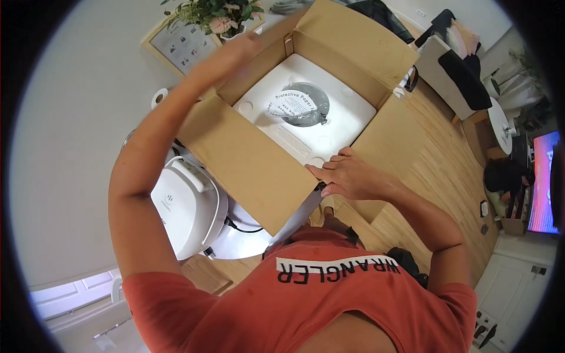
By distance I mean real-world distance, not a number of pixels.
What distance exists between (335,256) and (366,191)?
0.11 metres

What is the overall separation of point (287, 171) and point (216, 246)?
43.1 cm

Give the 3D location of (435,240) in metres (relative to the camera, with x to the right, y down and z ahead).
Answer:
(0.261, 0.095, 0.229)

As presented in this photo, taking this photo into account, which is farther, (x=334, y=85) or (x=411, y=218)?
(x=334, y=85)

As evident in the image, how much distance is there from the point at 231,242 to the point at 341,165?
1.506 ft

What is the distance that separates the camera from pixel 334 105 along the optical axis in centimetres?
42.1

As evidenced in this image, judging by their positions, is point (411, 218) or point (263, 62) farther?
point (263, 62)

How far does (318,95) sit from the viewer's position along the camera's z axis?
48.7 centimetres

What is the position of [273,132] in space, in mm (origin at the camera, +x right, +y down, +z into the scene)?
(-34, -132, 428)

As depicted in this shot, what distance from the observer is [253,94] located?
0.43 m

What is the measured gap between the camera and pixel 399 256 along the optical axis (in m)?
1.03

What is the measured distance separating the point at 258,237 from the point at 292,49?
60.5 centimetres

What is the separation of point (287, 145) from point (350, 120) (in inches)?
6.80

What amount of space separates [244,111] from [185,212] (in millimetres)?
295

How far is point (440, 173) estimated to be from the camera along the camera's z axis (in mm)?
1187

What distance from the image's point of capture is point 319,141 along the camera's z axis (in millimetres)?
423

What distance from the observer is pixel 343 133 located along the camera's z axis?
1.365 ft

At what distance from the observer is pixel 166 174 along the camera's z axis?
1.263 feet

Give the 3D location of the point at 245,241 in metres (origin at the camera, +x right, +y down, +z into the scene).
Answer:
(-0.142, 0.185, 0.576)

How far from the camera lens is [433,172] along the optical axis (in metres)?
1.19
